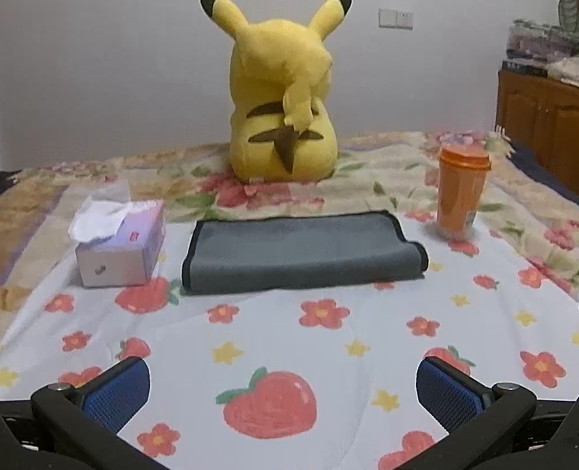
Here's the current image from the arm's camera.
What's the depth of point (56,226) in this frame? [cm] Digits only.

69.3

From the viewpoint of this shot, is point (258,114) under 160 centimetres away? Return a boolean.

true

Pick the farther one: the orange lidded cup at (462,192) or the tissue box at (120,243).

orange lidded cup

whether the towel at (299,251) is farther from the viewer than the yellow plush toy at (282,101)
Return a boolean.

false

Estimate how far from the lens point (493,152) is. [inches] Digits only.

43.6

